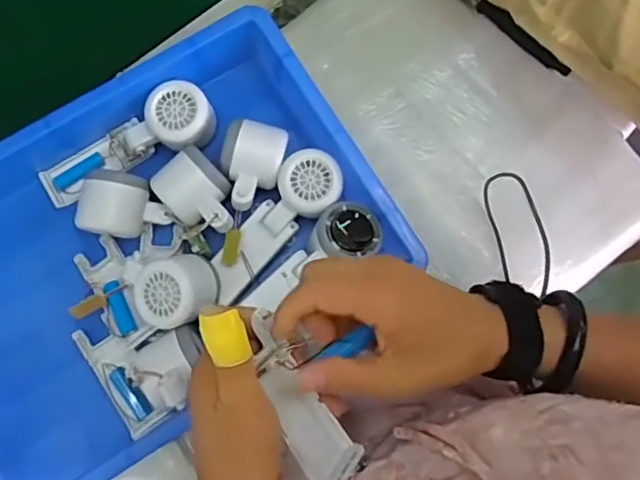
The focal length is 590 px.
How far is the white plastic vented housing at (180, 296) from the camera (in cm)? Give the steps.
Edges: (132, 291), (219, 291)
Real size ≈ 7.5 cm
Size in the image = 219 - 132 = 87 px
Distance from the camera = focal length × real size / size in the image = 590 × 7.5 / 87 = 50.9 cm
